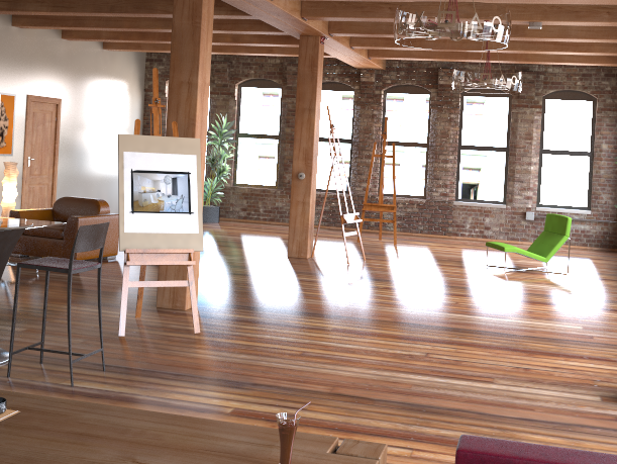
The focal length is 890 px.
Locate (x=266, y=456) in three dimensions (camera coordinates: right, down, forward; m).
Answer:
(-0.14, 0.71, 2.94)

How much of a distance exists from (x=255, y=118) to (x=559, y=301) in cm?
914

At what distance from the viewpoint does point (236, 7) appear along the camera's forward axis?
9.98 m

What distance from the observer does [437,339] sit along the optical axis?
761 centimetres

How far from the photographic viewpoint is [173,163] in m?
7.38

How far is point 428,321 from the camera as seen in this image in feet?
27.4

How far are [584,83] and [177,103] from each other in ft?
33.0

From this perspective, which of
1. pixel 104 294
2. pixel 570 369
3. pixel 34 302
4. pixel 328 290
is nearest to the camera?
pixel 570 369

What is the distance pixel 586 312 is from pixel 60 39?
9.72 m

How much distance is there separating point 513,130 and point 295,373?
11.2 metres

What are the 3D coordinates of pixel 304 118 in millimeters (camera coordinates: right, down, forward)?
(-56, -1567, 12307)

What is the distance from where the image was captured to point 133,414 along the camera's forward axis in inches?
129

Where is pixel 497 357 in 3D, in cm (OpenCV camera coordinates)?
(146, 96, 706)

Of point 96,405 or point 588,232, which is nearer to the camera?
point 96,405

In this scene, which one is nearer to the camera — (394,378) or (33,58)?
(394,378)

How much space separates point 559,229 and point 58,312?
733cm

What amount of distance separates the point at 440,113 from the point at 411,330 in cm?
933

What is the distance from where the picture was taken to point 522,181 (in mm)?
16356

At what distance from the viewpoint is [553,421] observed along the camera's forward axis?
5.46 m

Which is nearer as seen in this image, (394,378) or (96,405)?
(96,405)

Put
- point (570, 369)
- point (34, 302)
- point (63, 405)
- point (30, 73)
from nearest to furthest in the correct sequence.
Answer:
point (63, 405), point (570, 369), point (34, 302), point (30, 73)

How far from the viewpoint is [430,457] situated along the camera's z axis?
15.4 feet

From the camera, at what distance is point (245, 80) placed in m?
17.6
